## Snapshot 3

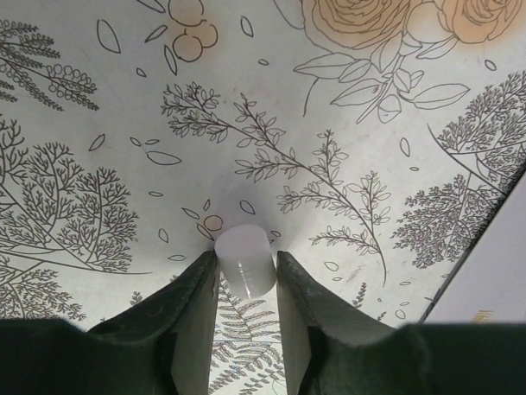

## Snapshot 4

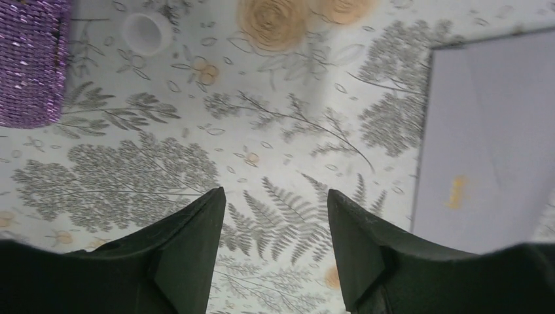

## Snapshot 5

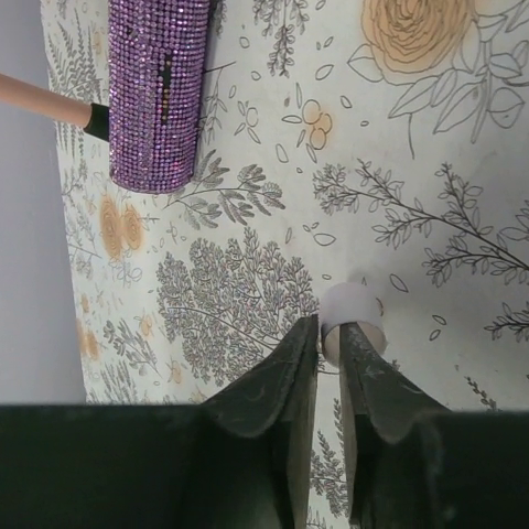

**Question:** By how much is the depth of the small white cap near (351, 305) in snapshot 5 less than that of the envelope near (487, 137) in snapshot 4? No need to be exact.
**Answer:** 5 cm.

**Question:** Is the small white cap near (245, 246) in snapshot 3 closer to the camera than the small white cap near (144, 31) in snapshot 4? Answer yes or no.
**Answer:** Yes.

